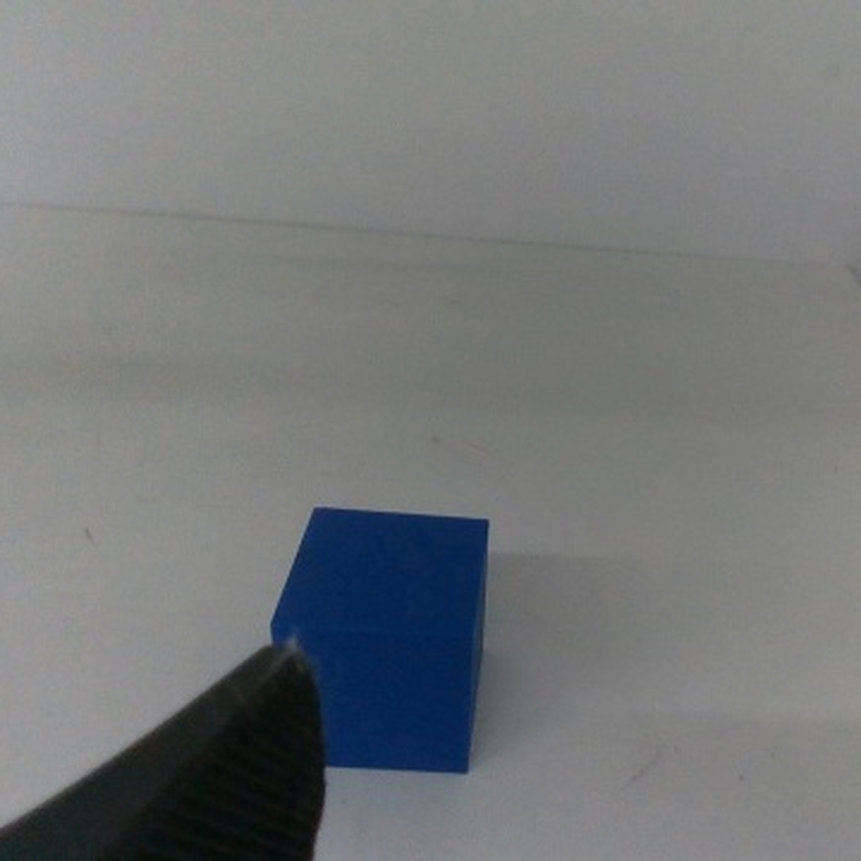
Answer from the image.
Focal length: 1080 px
Question: Depth reading at the small matte blue cube at (383, 634)? Round it.
Answer: Approx. 27cm

Question: Width across the small matte blue cube at (383, 634), please. Round it.
Answer: Approx. 5cm

